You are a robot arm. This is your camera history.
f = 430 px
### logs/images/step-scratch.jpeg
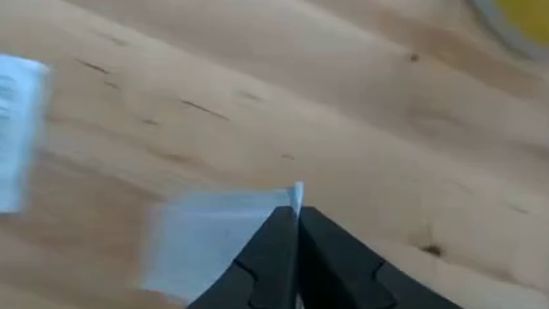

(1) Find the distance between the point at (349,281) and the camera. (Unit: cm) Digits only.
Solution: 6.8
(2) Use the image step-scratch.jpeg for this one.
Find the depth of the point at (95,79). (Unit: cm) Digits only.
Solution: 17.2
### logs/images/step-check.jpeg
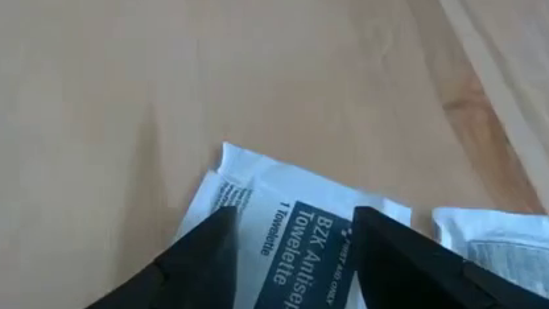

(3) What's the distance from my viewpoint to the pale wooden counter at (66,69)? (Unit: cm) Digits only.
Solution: 12.0
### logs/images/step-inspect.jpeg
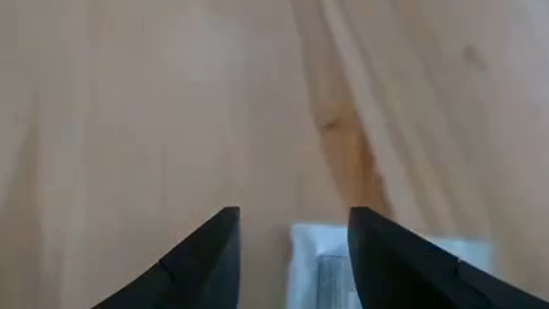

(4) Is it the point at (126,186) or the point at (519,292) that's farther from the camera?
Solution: point at (126,186)
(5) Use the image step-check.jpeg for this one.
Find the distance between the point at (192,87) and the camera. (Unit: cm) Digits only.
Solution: 11.9
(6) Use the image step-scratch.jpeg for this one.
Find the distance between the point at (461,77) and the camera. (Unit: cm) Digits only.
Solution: 22.4
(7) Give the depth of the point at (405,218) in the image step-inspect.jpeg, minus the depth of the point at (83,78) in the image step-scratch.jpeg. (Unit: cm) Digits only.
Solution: -4.6
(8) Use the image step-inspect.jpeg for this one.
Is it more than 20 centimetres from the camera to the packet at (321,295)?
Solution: nope
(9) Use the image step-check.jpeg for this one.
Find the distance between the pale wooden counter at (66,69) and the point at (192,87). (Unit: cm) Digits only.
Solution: 3.7
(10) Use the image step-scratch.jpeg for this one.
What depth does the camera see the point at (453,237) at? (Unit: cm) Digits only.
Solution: 21.0
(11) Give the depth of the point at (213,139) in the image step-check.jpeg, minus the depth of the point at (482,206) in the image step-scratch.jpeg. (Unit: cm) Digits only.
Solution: -10.4
